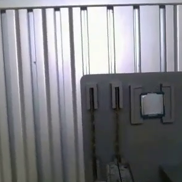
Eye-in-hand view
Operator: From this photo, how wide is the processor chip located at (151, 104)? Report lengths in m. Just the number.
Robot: 0.034
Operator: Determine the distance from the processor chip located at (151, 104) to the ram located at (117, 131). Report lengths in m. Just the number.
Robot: 0.065
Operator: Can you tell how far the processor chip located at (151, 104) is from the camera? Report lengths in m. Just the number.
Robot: 0.352
